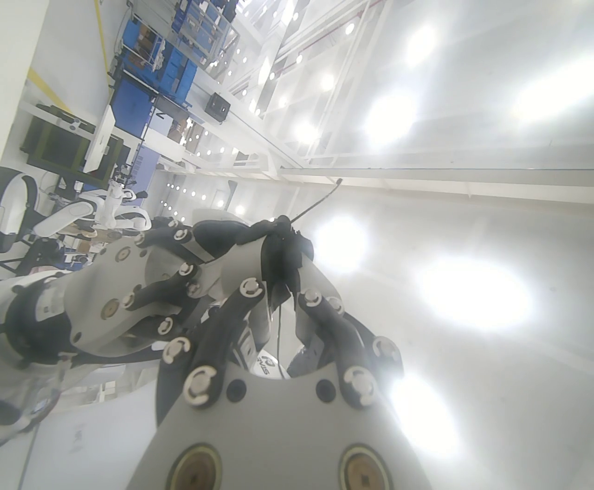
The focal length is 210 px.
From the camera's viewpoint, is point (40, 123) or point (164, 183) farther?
point (164, 183)

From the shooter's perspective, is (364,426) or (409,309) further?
(409,309)

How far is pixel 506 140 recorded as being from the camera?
6.154ft

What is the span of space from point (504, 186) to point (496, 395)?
152.5cm

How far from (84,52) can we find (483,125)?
4.468 metres

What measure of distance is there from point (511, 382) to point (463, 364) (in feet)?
0.874

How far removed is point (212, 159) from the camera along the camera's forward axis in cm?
600.1

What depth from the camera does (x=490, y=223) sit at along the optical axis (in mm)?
1876

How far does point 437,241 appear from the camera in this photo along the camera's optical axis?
2095mm

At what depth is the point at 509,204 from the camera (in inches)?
71.08

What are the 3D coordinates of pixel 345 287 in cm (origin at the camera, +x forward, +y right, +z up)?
(276.6, 79.6, -58.9)

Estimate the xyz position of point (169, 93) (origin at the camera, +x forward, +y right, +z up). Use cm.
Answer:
(336.1, -189.0, 243.9)

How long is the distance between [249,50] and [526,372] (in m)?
7.514

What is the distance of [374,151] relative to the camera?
113.46 inches

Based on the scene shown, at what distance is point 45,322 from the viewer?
135mm

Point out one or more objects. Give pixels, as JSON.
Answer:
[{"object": "zip tie", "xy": [320, 201]}]

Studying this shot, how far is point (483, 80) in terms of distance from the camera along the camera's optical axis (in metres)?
2.314

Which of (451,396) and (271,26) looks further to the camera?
(271,26)
